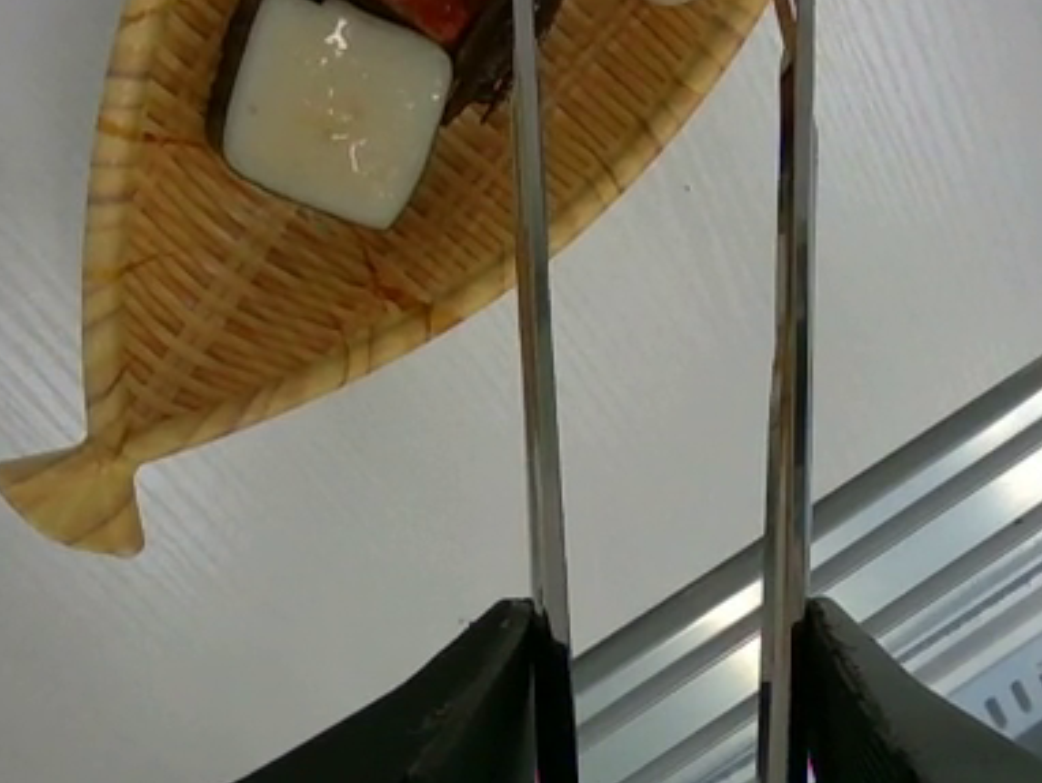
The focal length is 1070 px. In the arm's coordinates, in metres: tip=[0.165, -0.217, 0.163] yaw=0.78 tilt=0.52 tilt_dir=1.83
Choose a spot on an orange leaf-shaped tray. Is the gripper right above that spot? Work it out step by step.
Orange leaf-shaped tray: pixel (235, 296)
Going straight down, the gripper lands at: (510, 331)
Offset right in the picture ~ -0.065 m
Offset up in the picture ~ 0.021 m
Picture right, in the arm's axes = (cos(yaw), sin(yaw)) = (cos(0.78), sin(0.78)) = (0.711, 0.703)
Picture up, in the arm's axes = (-sin(yaw), cos(yaw)) = (-0.703, 0.711)
Move = offset right * picture right + offset up * picture up = -0.065 * (0.711, 0.703) + 0.021 * (-0.703, 0.711) = (-0.061, -0.031) m
Target = tip + move = (0.165, -0.217) + (-0.061, -0.031) = (0.104, -0.248) m
Distance to move = sqrt((-0.061)**2 + (-0.031)**2) = 0.068 m
Lined up (within 0.02 m)? 0.068 >= 0.02, so no
